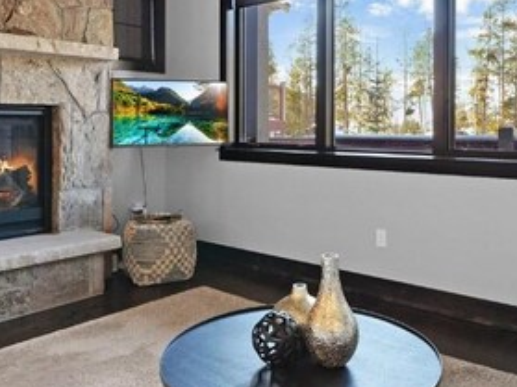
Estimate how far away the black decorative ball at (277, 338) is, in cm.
162.7
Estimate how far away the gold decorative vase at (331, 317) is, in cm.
162.1
